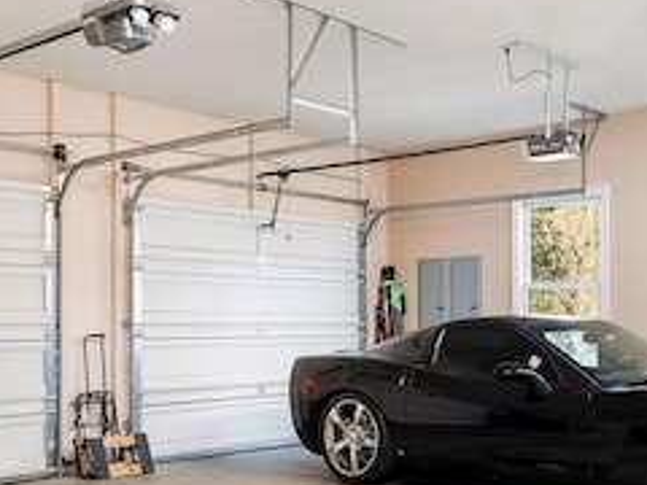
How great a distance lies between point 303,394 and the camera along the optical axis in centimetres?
626

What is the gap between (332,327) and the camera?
29.6 feet

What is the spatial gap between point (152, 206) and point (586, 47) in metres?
3.66

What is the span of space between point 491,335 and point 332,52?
2227mm

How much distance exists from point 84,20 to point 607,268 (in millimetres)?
5445

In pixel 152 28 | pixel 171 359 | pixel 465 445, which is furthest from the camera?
pixel 171 359

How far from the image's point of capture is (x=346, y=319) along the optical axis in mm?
9165

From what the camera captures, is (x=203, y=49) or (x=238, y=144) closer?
(x=203, y=49)

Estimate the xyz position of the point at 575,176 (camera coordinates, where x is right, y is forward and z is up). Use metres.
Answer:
(2.33, 8.09, 0.59)

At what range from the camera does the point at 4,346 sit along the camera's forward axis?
6471 millimetres

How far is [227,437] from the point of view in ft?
25.7

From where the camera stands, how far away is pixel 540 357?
504cm

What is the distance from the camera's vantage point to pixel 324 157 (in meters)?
9.12

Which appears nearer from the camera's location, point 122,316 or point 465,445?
point 465,445

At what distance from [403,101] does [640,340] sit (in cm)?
299

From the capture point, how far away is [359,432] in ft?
19.4

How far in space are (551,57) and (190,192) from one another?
11.0ft

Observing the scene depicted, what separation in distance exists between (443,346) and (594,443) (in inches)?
50.9

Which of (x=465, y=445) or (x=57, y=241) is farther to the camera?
(x=57, y=241)

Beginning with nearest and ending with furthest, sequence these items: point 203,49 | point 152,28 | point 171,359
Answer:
point 152,28
point 203,49
point 171,359

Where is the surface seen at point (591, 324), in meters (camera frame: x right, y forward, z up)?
(1.71, 5.49, -0.53)

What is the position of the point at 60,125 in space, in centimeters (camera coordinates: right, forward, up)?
(-203, 705, 89)

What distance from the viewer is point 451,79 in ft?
22.2
